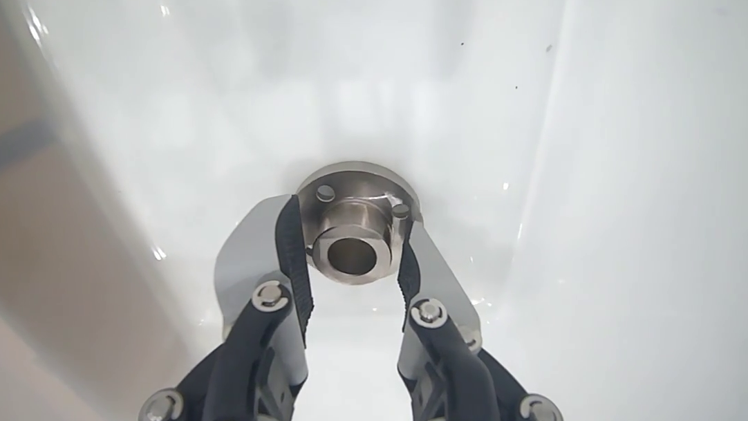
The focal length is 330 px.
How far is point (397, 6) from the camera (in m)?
0.109
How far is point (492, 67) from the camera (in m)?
0.118
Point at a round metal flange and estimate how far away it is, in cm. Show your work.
Location: (359, 211)
Opposite edges: (351, 161), (371, 281)
Span in pixels = sqrt((371 - 351)**2 + (281 - 161)**2) = 122 px
Real span ~ 5.0 cm
Depth = focal length * real span / span in pixels = 330 * 5.0 / 122 = 13.5 cm
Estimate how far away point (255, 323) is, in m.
0.078
